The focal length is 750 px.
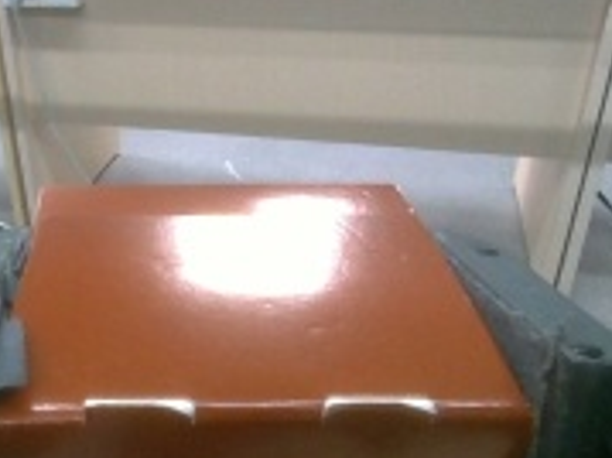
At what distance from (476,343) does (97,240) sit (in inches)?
1.78

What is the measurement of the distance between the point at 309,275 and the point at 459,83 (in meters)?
1.396

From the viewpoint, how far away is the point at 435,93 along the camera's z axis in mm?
1447

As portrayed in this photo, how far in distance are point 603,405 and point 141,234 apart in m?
0.053

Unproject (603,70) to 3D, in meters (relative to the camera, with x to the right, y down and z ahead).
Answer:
(0.489, -0.270, 1.382)

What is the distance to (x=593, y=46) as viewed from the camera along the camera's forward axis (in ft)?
4.521

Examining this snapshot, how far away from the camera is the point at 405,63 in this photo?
1419 mm

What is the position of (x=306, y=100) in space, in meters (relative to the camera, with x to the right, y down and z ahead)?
(-0.007, -0.249, 1.473)

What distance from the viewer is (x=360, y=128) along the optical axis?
1.494 meters

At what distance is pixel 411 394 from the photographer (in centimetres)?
7.5

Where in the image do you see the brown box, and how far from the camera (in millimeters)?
(251,333), 79 millimeters

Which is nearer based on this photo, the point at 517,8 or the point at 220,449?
the point at 220,449

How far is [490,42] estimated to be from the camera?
138.9 centimetres

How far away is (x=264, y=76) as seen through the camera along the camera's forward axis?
1.451 metres

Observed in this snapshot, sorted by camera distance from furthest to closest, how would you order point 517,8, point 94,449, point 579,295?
point 579,295 → point 517,8 → point 94,449

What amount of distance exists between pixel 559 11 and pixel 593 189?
0.348m

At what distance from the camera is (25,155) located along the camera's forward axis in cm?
157.5

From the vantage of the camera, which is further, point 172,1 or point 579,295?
point 579,295
